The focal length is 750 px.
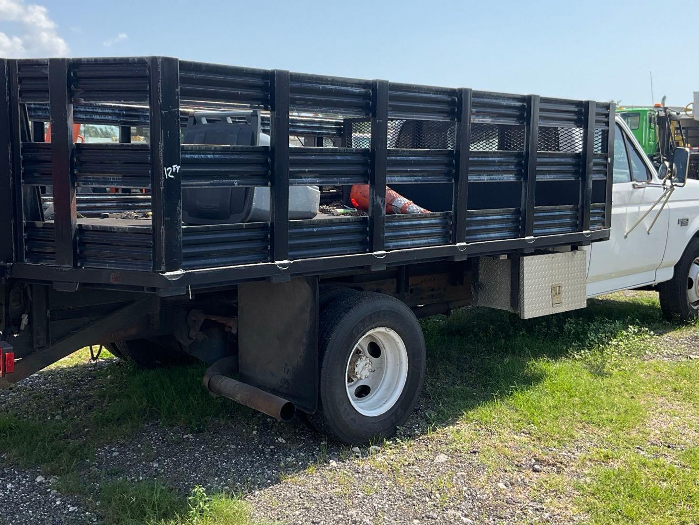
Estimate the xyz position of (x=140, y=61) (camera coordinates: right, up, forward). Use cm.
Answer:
(-94, 91, 333)

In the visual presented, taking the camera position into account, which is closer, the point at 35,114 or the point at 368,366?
the point at 35,114

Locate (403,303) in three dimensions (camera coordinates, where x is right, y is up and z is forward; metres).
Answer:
(0.36, -0.27, 5.01)

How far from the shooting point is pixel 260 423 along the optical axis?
4.85 metres

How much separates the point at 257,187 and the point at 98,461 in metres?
1.85

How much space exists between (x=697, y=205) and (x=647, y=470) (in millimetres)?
4456

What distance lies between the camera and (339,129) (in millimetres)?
4571

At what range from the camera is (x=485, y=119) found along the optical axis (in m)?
4.99

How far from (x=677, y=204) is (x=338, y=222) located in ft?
15.8

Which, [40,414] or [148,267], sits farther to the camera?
[40,414]

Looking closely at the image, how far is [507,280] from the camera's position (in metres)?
5.65

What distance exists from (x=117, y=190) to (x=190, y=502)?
2918mm

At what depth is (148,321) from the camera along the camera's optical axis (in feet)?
14.0

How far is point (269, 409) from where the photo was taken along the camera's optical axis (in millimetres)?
4094

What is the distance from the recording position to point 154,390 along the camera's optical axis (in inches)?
203

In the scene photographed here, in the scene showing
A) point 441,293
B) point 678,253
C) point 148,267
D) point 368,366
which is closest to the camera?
point 148,267

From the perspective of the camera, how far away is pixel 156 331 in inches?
170

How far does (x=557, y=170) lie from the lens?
5616 mm

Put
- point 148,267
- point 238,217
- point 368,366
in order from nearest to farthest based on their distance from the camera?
point 148,267 → point 238,217 → point 368,366

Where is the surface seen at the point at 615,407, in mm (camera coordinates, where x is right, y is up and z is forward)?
(1838, -1001, 5321)

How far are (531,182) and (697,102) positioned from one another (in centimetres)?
2253

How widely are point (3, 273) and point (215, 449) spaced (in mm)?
1642
